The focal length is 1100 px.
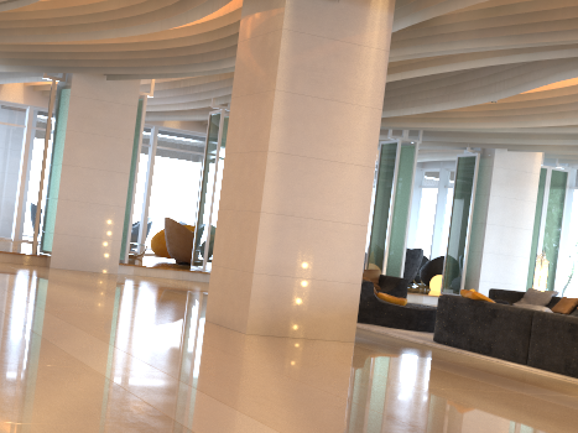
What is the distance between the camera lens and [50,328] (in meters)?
9.51

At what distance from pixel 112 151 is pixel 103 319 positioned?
32.0 feet

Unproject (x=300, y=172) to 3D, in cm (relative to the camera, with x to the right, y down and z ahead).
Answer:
(12, -45, 1133)

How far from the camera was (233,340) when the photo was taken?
10.3m

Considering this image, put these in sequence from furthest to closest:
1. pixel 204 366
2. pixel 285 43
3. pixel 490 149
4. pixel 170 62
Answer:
pixel 490 149, pixel 170 62, pixel 285 43, pixel 204 366

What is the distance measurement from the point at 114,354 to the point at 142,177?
67.4 ft

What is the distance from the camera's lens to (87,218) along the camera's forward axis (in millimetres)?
20154

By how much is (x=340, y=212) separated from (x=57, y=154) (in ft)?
33.2

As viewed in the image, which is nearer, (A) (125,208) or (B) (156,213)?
(A) (125,208)

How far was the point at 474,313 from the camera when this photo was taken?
472 inches

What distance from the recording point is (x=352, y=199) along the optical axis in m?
11.6

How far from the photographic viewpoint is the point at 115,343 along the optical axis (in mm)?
8949

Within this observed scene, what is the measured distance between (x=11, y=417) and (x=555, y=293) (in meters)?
14.8

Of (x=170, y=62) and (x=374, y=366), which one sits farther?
(x=170, y=62)

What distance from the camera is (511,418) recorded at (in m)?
7.17

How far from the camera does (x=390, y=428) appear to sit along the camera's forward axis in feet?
20.3

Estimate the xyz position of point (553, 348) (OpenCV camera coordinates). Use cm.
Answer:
(261, 130, 1067)

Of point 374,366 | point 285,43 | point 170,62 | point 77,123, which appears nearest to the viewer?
point 374,366

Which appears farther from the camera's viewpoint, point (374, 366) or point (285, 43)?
point (285, 43)

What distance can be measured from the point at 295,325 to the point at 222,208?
5.52 ft

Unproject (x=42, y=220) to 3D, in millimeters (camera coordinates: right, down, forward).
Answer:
(-4639, 89, 20930)

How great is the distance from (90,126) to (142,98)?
127cm

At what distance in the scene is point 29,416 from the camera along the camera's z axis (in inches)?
210
